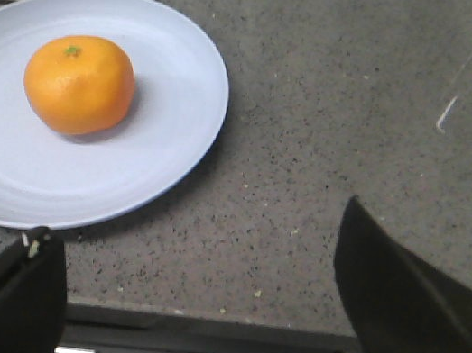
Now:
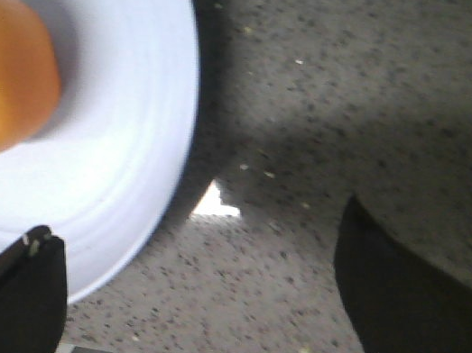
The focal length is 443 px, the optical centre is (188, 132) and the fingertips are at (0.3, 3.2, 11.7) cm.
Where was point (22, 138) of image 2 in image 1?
[98, 123]
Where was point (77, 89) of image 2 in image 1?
[132, 121]
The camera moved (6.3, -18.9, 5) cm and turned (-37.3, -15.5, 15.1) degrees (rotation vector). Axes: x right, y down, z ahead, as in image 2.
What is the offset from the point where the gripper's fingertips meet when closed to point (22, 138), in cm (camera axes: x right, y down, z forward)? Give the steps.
In image 1: (98, 123)
Lens distortion: small
Corrected for the turn = (98, 123) rotated by (37.3, 15.5, -15.1) degrees = (171, -198)
Shift in y = -198 − 138 = -336 px
Pixels from centre = -198 − 132 = -330 px
Depth = (focal length × move down − pixels from centre × move ahead) / shift = (443 × (-18.9) − (-330) × 5) / (-336) = (-8372.7 − (-1650)) / (-336) = -6722.7 / (-336) = 20.0 cm
Right of the camera = (x − centre x) × depth / focal length = (22 − 188) × 20.0 / 443 = -7.5 cm
Down from the camera = (y − centre y) × depth / focal length = (138 − 132) × 20.0 / 443 = 0.3 cm
From the fingertips = (right, down, depth) − fingertips = (-7.5, 0.3, 20.0) − (0.3, 3.2, 11.7) = (-7.8, -2.9, 8.3) cm
Between the fingers? no
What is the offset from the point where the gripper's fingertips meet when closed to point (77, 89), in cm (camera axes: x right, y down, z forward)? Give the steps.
In image 1: (132, 121)
Lens distortion: small
Corrected for the turn = (132, 121) rotated by (37.3, 15.5, -15.1) degrees = (209, -218)
Shift in y = -218 − 89 = -307 px
Pixels from centre = -218 − 132 = -350 px
Depth = (focal length × move down − pixels from centre × move ahead) / shift = (443 × (-18.9) − (-350) × 5) / (-307) = (-8372.7 − (-1750)) / (-307) = -6622.7 / (-307) = 21.6 cm
Right of the camera = (x − centre x) × depth / focal length = (77 − 188) × 21.6 / 443 = -5.4 cm
Down from the camera = (y − centre y) × depth / focal length = (89 − 132) × 21.6 / 443 = -2.1 cm
From the fingertips = (right, down, depth) − fingertips = (-5.4, -2.1, 21.6) − (0.3, 3.2, 11.7) = (-5.7, -5.3, 9.9) cm
Between the fingers? no
